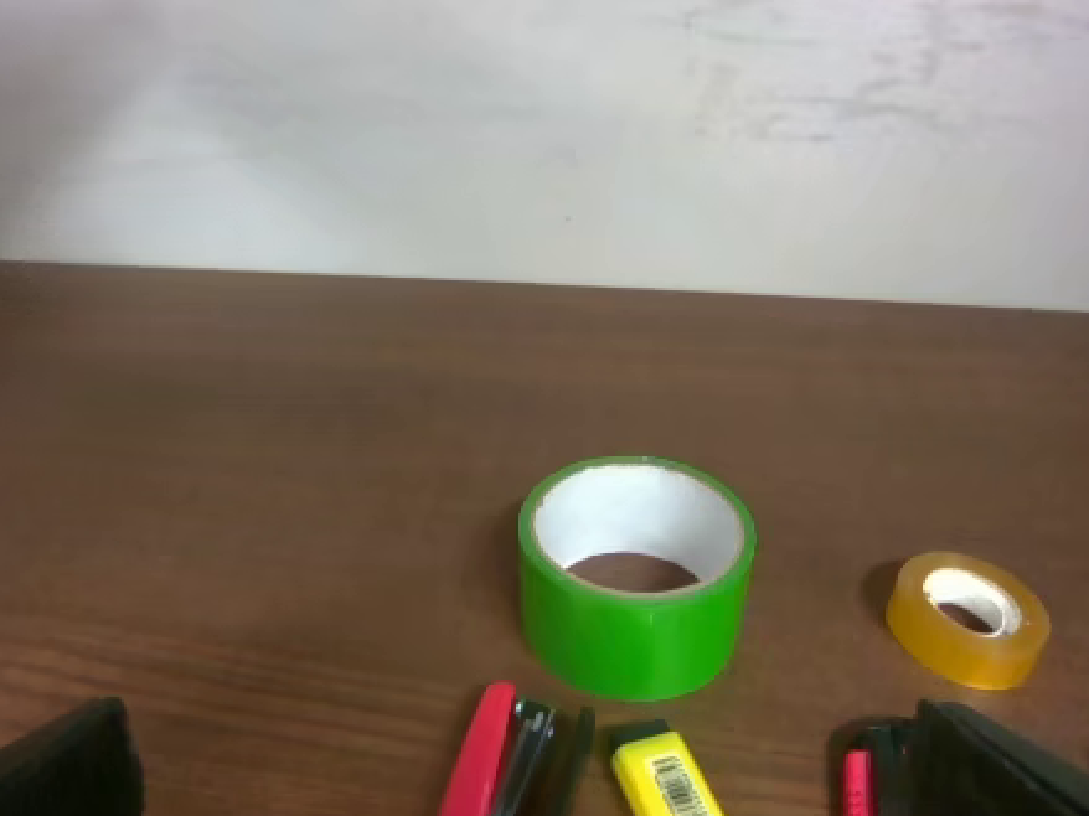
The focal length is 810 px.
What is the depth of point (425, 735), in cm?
28.6
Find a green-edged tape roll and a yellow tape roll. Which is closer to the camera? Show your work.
Green-edged tape roll: pixel (638, 646), depth ~ 27.9 cm
Yellow tape roll: pixel (951, 584), depth ~ 32.4 cm
Comparison: 27.9 < 32.4
Answer: green-edged tape roll
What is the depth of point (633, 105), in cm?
55.1
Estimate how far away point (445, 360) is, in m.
0.523
